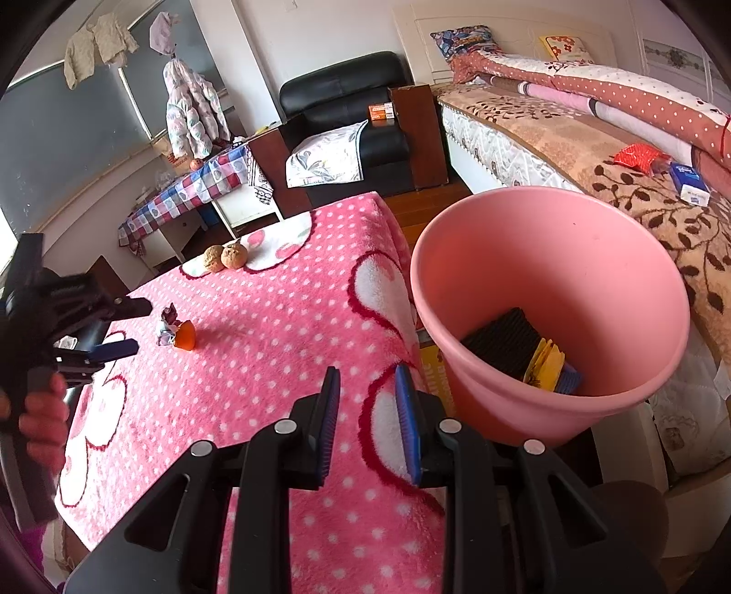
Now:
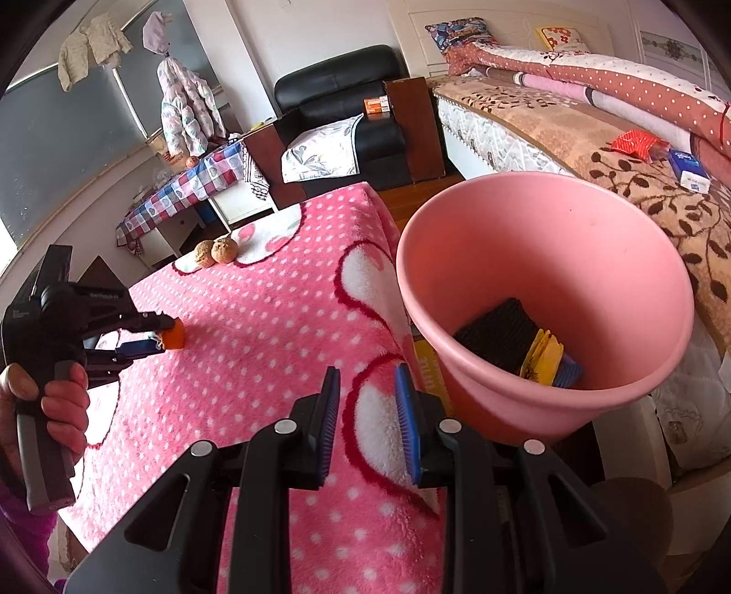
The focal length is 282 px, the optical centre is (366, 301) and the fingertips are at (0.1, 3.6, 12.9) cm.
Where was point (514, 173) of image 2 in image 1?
[520, 187]
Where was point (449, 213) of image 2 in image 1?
[459, 225]
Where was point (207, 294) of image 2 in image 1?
[217, 299]
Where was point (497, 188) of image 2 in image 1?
[504, 201]
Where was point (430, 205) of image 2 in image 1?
[441, 218]
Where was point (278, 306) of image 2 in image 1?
[291, 313]
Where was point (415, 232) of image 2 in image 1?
[427, 243]
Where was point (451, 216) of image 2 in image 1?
[460, 229]
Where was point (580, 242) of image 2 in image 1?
[583, 255]
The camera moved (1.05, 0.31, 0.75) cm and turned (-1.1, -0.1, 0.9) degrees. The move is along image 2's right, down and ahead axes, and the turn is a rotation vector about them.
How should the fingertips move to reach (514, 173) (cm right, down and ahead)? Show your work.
Match in image 1: (520, 187)
Lens distortion: too large to triangulate
Estimated depth ≈ 22.3 cm
Right of the camera ≈ 14.1 cm
Down from the camera ≈ -12.2 cm
Offset = (right, down, depth) - fingertips = (14.1, -12.2, 22.3) - (0.1, 3.6, 12.9) = (14.0, -15.8, 9.4) cm
Between the fingers? no
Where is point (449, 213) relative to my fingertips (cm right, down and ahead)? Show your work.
Match in image 1: (459, 225)
Lens distortion: small
Without the rotation = (459, 225) rotated by (1.1, 0.1, -0.9) degrees = (459, 218)
Parallax in x = 459 - 449 = 10 px
Pixels from centre = 459 - 366 = 93 px
Depth = (focal length × move right - pixels from centre × move ahead) / parallax = (282 × 1.05 - 93 × 0.75) / 10 = (296.1 - 69.75) / 10 = 226.35 / 10 = 22.6 cm
Right of the camera ≈ 7.1 cm
Down from the camera ≈ -7.5 cm
Offset = (right, down, depth) - fingertips = (7.1, -7.5, 22.6) - (0.1, 3.6, 12.9) = (7.0, -11.1, 9.7) cm
Between the fingers? no
